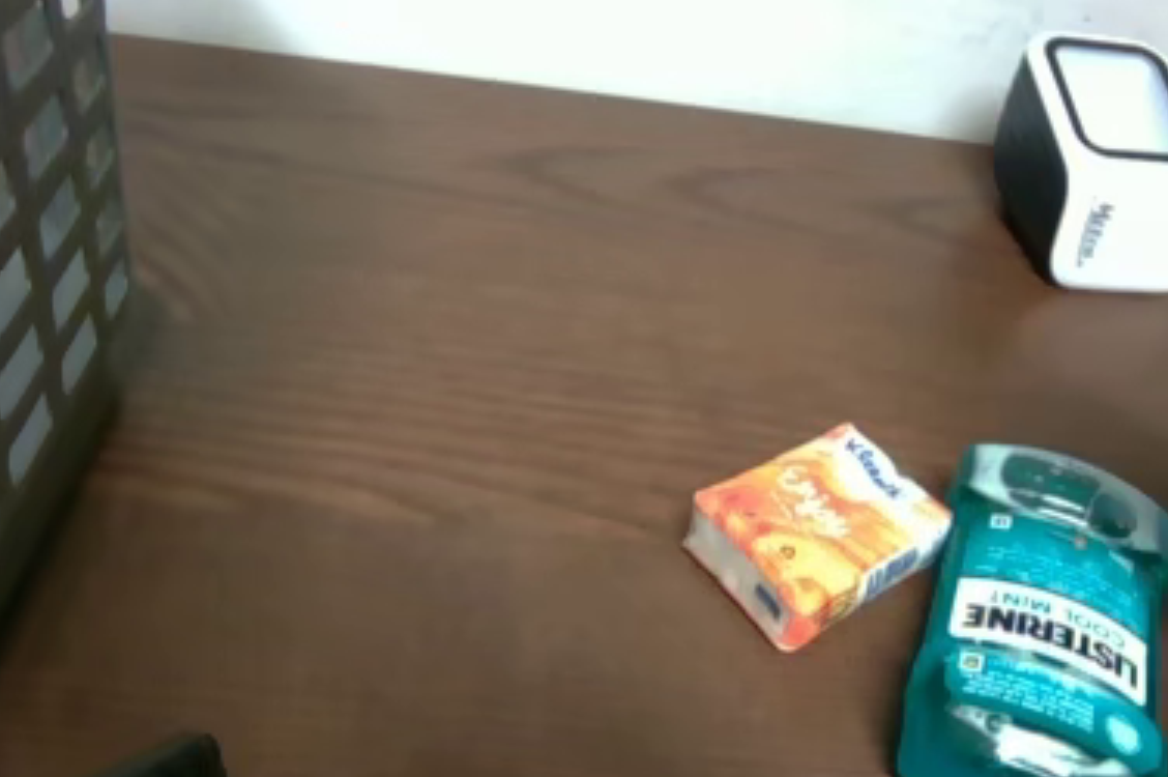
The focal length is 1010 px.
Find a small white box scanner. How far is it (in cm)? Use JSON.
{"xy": [1107, 169], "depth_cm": 47.0}
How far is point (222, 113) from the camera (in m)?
0.506
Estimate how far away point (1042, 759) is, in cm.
25.5
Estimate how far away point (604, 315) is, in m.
0.428
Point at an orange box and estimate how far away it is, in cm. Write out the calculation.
Position in the image: (815, 526)
Opposite edges: (772, 460), (863, 601)
Size in pixels = sqrt((863 - 772)**2 + (601 - 460)**2) = 168 px
True size ~ 5.5 cm
Depth = focal length * true size / size in pixels = 1010 * 5.5 / 168 = 33.1 cm
